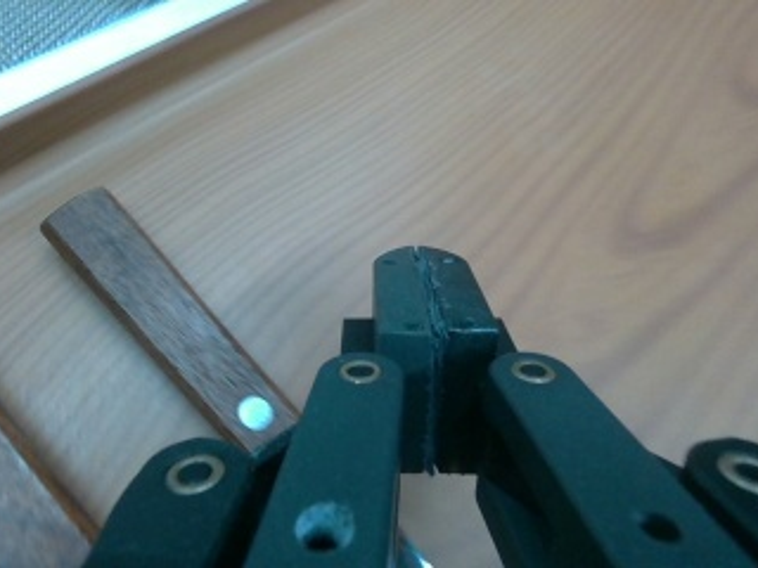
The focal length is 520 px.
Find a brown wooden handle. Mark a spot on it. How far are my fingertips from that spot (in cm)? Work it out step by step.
Where the fingertips would meet: pixel (408, 293), depth ≈ 11.2 cm
Brown wooden handle: pixel (91, 230), depth ≈ 11.5 cm
Forward = object depth - fingertip depth = 11.5 - 11.2 = 0.3 cm
Right of the fingertips ≈ -7.1 cm
Down from the fingertips ≈ -1.4 cm
Straight-line distance = √(forward² + right² + down²) = √(0.3² + (-7.1)² + (-1.4)²) = 7.2 cm
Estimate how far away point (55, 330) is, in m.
0.109
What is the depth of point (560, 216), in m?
0.154
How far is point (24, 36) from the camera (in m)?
0.139
